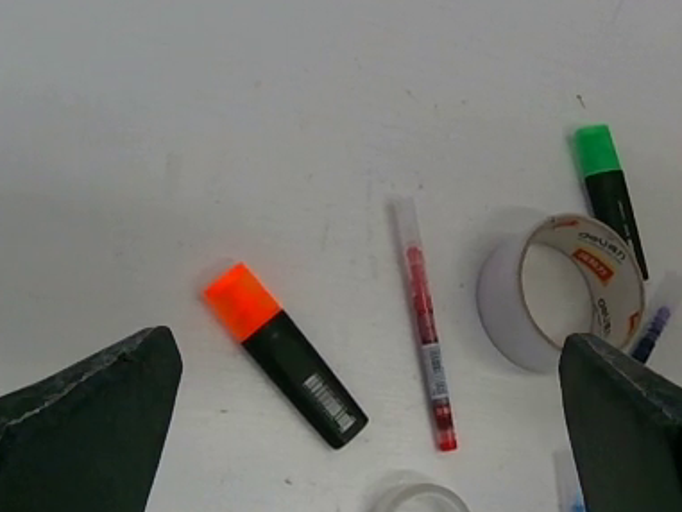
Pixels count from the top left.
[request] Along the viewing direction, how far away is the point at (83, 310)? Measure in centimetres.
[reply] That's 34.6 centimetres.
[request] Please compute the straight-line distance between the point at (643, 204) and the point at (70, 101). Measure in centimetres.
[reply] The distance is about 35.6 centimetres.
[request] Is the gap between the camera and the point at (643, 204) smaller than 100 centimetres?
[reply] Yes.
